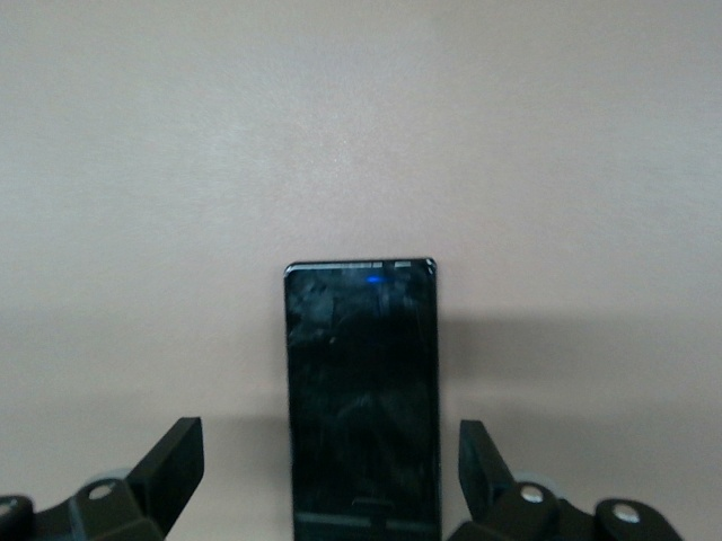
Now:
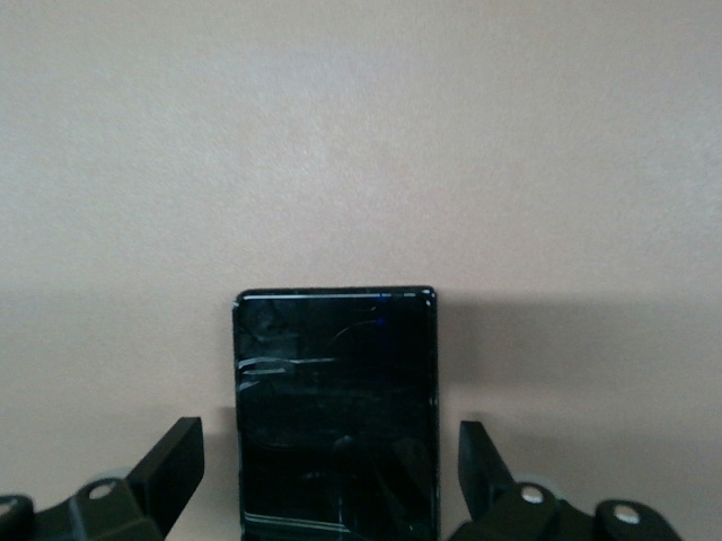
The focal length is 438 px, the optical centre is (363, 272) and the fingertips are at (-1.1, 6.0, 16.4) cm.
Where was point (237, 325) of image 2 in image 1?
[287, 289]
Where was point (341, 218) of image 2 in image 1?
[362, 208]
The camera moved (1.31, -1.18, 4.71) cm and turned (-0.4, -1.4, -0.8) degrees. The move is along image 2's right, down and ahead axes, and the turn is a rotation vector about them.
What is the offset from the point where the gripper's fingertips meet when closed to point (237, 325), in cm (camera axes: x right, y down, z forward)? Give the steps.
Match in image 1: (287, 289)
Lens distortion: small
Corrected for the turn = (287, 289) rotated by (0.4, 1.4, 0.8) degrees = (298, 285)
Disparity in x = 298 - 237 = 61 px
Pixels from centre = 298 - 363 = -65 px
Depth = (focal length * move right - pixels from centre * move ahead) / disparity = (438 * 1.31 - (-65) * 4.71) / 61 = (573.78 - (-306.15)) / 61 = 879.93 / 61 = 14.4 cm
Right of the camera = (x - centre x) * depth / focal length = (237 - 363) * 14.4 / 438 = -4.1 cm
Down from the camera = (y - centre y) * depth / focal length = (325 - 272) * 14.4 / 438 = 1.7 cm
From the fingertips = (right, down, depth) - fingertips = (-4.1, 1.7, 14.4) - (-1.1, 6.0, 16.4) = (-3.0, -4.3, -2.0) cm
Between the fingers? no
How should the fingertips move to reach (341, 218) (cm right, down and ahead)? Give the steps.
Match in image 1: (362, 208)
Lens distortion: small
Corrected for the turn = (362, 208) rotated by (0.4, 1.4, 0.8) degrees = (374, 205)
Disparity in x = 374 - 341 = 33 px
Pixels from centre = 374 - 363 = 11 px
Depth = (focal length * move right - pixels from centre * move ahead) / disparity = (438 * 1.31 - 11 * 4.71) / 33 = (573.78 - 51.81) / 33 = 521.97 / 33 = 15.8 cm
Right of the camera = (x - centre x) * depth / focal length = (341 - 363) * 15.8 / 438 = -0.8 cm
Down from the camera = (y - centre y) * depth / focal length = (218 - 272) * 15.8 / 438 = -1.9 cm
From the fingertips = (right, down, depth) - fingertips = (-0.8, -1.9, 15.8) - (-1.1, 6.0, 16.4) = (0.3, -7.9, -0.6) cm
Between the fingers? no
